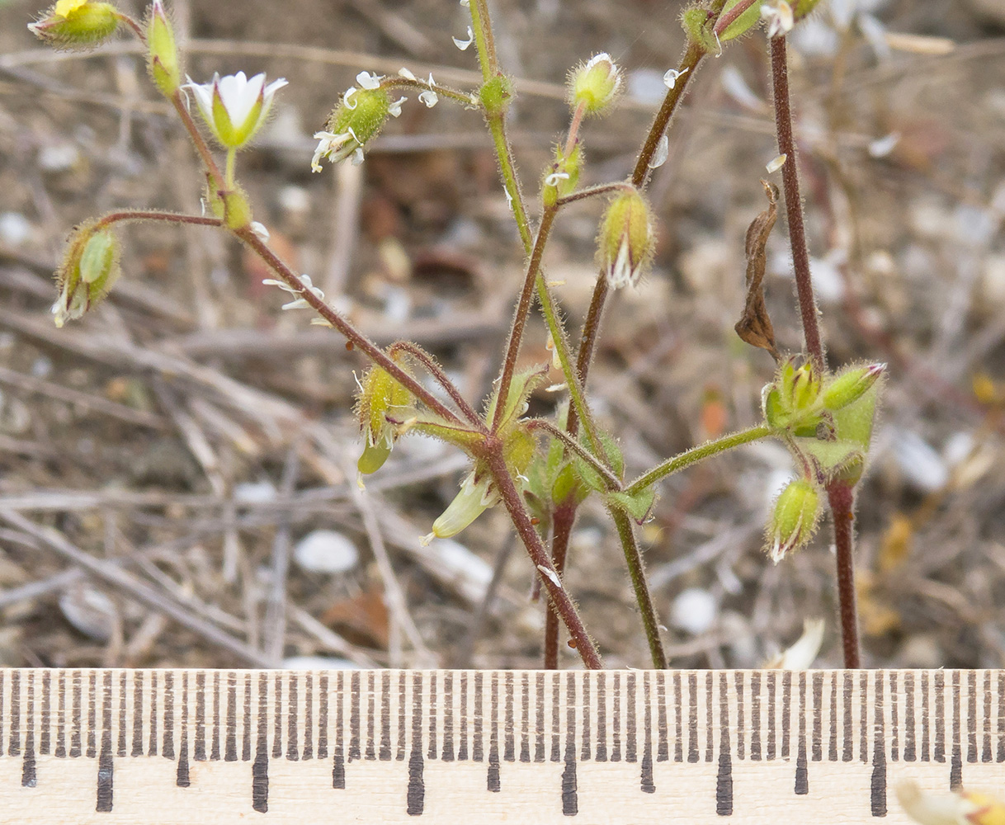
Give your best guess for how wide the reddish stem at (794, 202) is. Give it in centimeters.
0.1 centimetres

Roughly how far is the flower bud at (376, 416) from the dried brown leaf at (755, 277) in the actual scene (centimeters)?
2.6 centimetres

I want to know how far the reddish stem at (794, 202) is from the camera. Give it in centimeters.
10.5 centimetres

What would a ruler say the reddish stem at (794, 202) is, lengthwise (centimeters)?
2.2 centimetres

